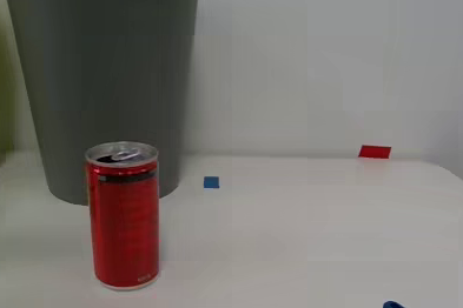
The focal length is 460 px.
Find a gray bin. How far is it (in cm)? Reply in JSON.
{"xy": [86, 61], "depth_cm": 42.7}
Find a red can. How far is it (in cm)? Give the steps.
Location: (121, 187)
Opposite edges: (121, 142), (125, 288)
Apparent size = sqrt((125 - 121)^2 + (288 - 142)^2) = 146 px
True size ≈ 11.2 cm
Depth = focal length * true size / apparent size = 460 * 11.2 / 146 = 35.3 cm
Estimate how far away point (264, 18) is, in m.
0.597
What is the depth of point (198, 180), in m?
0.579
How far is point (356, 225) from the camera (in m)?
0.477
